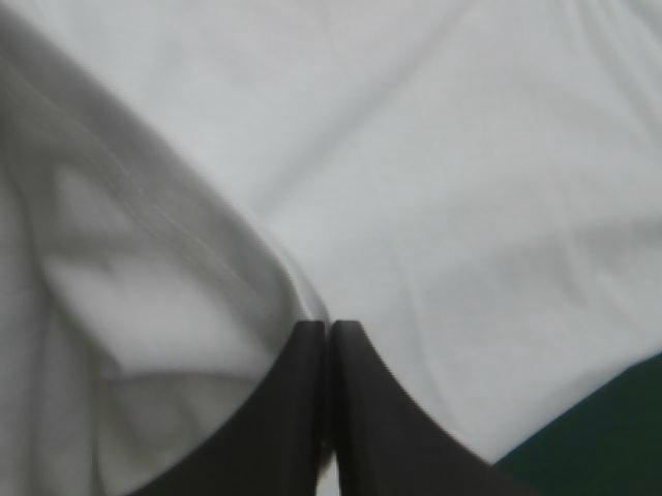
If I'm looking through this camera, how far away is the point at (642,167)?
Approximately 27.8 centimeters.

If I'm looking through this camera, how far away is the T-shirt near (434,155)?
Approximately 21.9 centimeters.

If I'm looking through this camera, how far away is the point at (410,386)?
Approximately 20.7 centimeters.

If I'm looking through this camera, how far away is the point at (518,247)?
Approximately 23.6 centimeters.

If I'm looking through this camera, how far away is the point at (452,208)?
Approximately 22.1 centimeters.

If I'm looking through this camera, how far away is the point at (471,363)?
Approximately 22.0 centimeters.

